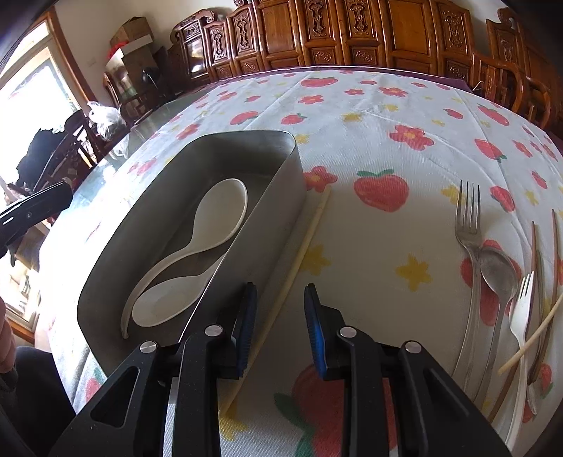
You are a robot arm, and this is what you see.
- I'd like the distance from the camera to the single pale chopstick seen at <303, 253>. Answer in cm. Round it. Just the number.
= 15
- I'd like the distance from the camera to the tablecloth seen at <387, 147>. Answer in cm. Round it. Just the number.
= 20
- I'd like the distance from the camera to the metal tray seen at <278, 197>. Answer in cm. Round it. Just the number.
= 13
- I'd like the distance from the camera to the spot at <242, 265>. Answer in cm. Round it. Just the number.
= 11
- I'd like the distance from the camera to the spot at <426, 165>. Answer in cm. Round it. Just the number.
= 17
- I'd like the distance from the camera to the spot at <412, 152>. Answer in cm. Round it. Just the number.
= 19
